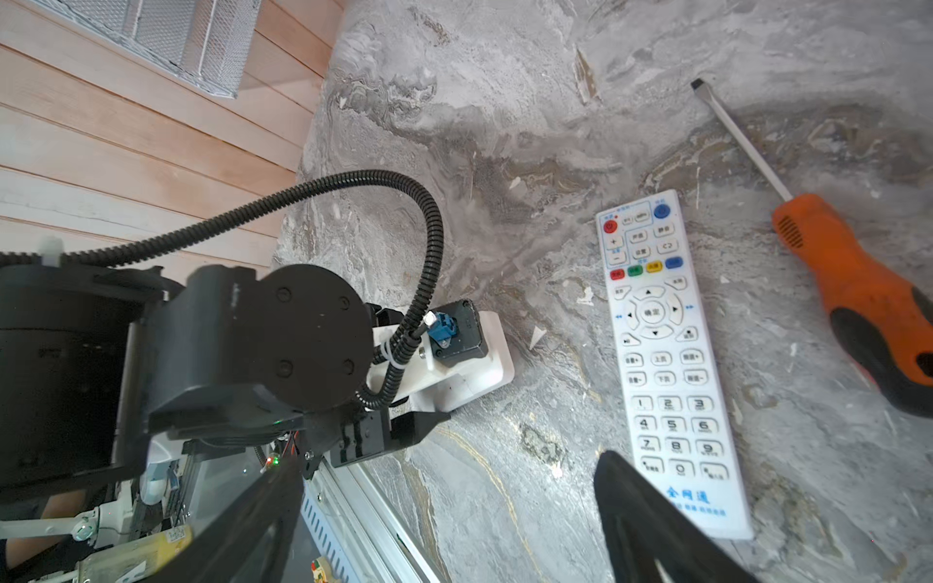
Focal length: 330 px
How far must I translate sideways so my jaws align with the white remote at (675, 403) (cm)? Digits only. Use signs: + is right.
13.1
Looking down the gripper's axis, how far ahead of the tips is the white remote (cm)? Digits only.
7.2
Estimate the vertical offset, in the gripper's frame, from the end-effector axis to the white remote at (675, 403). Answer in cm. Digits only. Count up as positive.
-5.0
